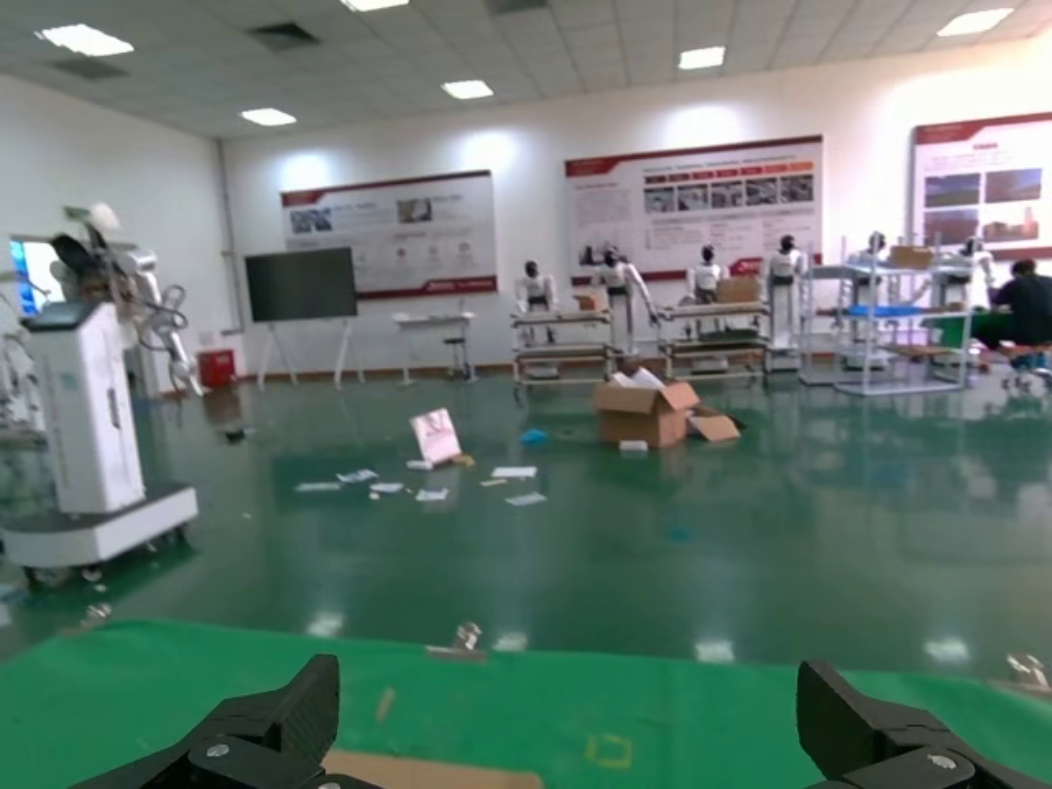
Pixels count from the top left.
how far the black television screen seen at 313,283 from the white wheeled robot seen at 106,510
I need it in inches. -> 214.6 in.
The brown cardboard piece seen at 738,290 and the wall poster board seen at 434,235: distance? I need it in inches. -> 141.5 in.
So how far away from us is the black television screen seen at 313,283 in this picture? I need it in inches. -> 307.4 in.
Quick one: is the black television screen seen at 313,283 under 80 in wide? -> Yes.
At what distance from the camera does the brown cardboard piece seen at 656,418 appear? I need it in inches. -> 165.2 in.
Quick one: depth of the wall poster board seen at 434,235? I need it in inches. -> 305.5 in.
